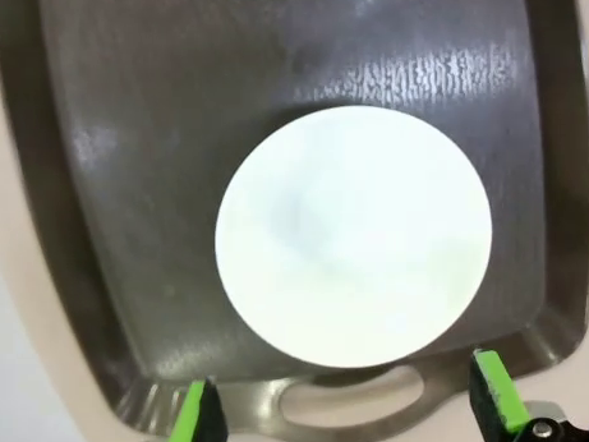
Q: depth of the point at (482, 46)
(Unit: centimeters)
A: Its depth is about 20.4 centimeters.
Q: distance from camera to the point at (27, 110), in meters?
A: Its depth is about 0.195 meters.
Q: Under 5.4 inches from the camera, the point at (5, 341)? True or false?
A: false
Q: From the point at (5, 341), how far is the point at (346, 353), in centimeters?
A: I get 21.9 centimeters.
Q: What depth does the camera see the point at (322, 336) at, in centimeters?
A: About 18.8 centimeters.
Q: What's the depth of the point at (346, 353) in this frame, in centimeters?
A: Roughly 19.1 centimeters.
